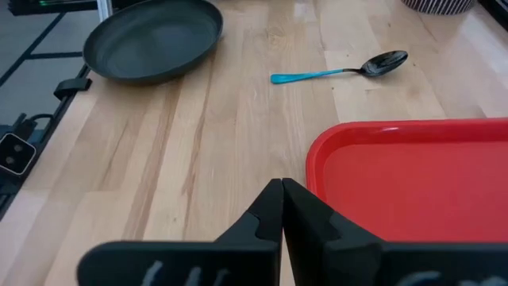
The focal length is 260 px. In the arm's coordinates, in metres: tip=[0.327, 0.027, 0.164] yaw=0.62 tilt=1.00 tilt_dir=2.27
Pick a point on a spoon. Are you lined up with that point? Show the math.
Spoon: at (385, 62)
Spot straight below the gripper: (285, 268)
Error right in the image ≈ 0.164 m
Error up in the image ≈ 0.269 m
Image right, in the arm's axes = (cos(yaw), sin(yaw)) = (cos(0.62), sin(0.62)) = (0.814, 0.581)
Image up, in the arm's axes = (-sin(yaw), cos(yaw)) = (-0.581, 0.814)
Move = error right * image right + error up * image up = 0.164 * (0.814, 0.581) + 0.269 * (-0.581, 0.814) = (-0.023, 0.314) m
Goal = tip + move = (0.327, 0.027) + (-0.023, 0.314) = (0.304, 0.341) m
Distance to move = sqrt((-0.023)^2 + 0.314^2) = 0.315 m
Lined up (within 0.02 m)? 0.315 >= 0.02, so no
